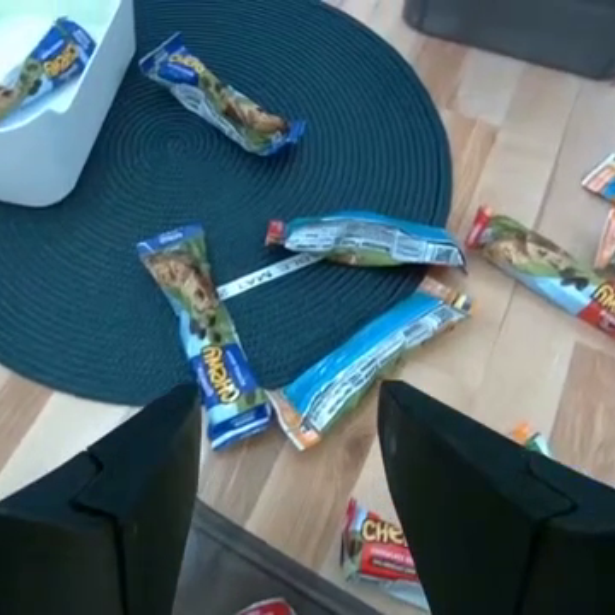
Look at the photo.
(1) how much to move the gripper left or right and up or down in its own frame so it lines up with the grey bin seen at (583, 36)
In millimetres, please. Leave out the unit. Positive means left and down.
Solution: (-243, -110)
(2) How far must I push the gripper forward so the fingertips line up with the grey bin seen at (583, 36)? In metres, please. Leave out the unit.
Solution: 0.360
